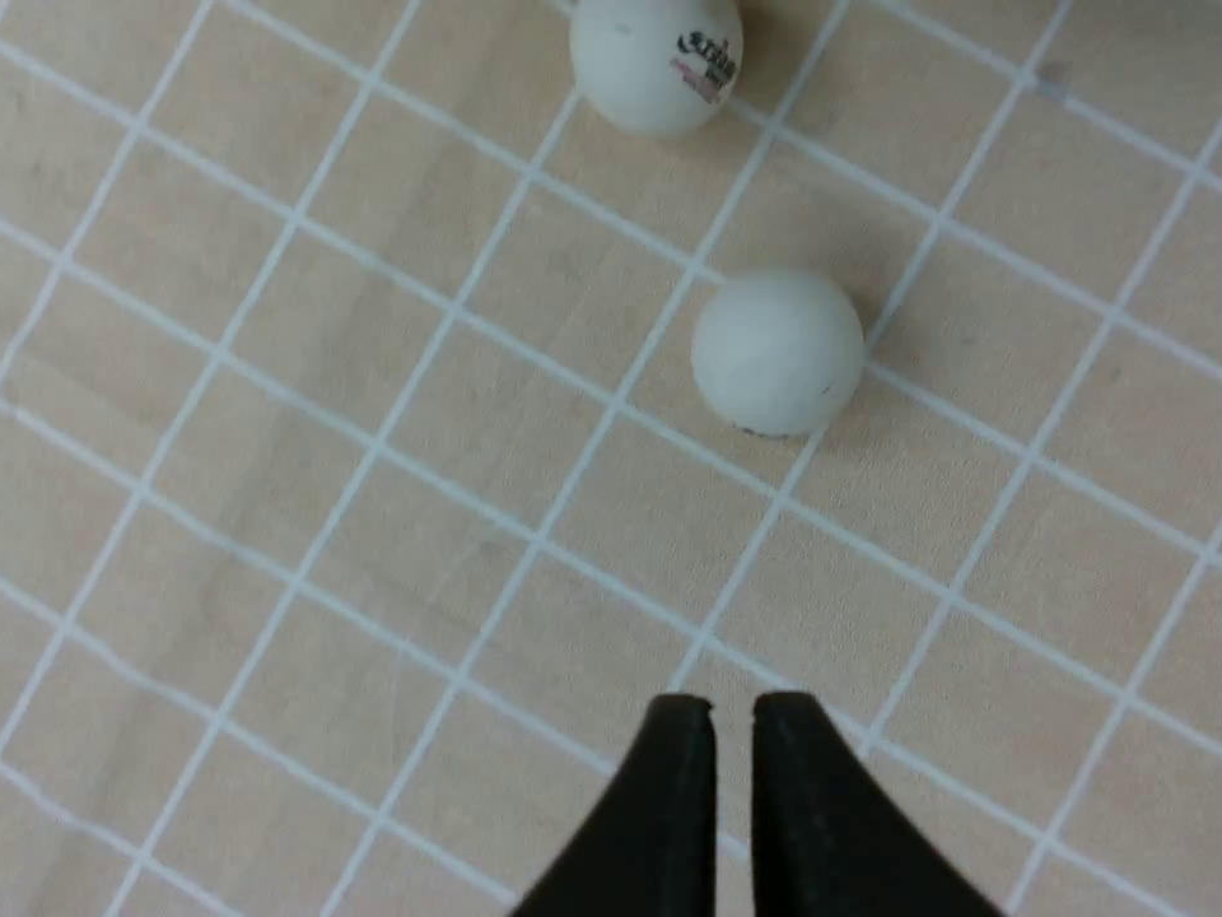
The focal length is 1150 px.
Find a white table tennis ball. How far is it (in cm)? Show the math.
Position in the image: (775, 354)
Opposite edges: (691, 353), (863, 353)
Apparent size = 863 - 691 = 172 px
Real size ≈ 3.8 cm
Distance from the camera = focal length × real size / apparent size = 1150 × 3.8 / 172 = 25.4 cm
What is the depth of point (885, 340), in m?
0.287
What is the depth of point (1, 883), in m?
0.296
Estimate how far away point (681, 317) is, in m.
0.290
